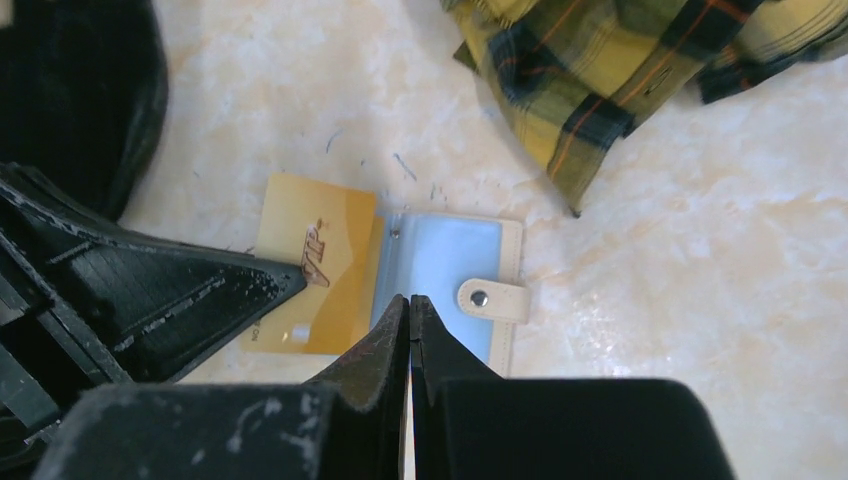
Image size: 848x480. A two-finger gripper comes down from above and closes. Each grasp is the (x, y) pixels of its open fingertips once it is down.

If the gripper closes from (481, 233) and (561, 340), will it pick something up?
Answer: No

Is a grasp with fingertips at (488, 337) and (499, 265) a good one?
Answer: Yes

